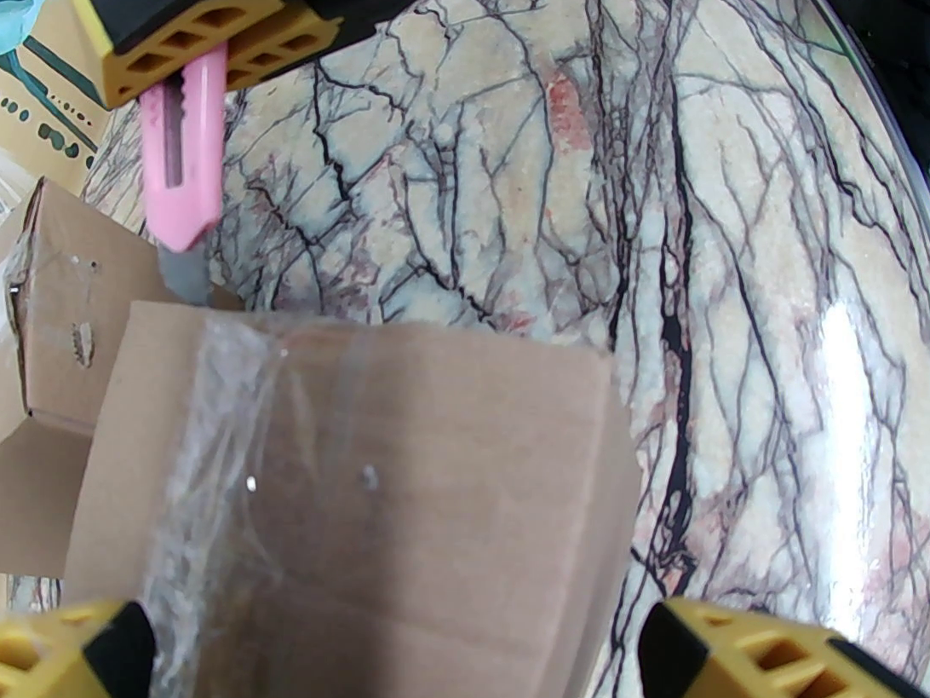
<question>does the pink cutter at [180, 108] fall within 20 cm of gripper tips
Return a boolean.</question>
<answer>true</answer>
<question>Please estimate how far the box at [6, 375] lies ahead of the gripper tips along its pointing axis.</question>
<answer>9.7 cm</answer>
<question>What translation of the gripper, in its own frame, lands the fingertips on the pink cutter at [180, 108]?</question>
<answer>4.7 cm to the left, 8.1 cm up and 8.5 cm forward</answer>
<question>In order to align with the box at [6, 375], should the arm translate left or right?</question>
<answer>left</answer>
